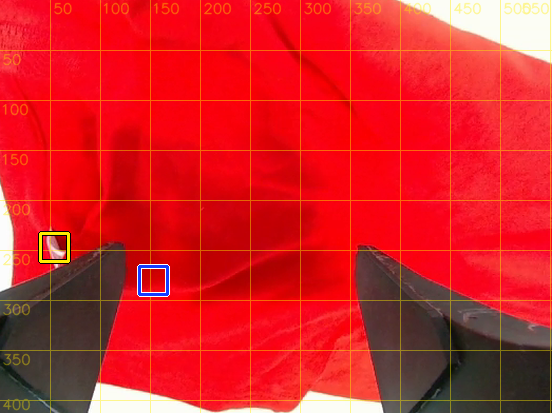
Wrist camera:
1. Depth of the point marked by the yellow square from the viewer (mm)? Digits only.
164
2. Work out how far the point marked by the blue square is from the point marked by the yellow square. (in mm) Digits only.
43
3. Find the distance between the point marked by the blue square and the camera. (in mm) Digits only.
174
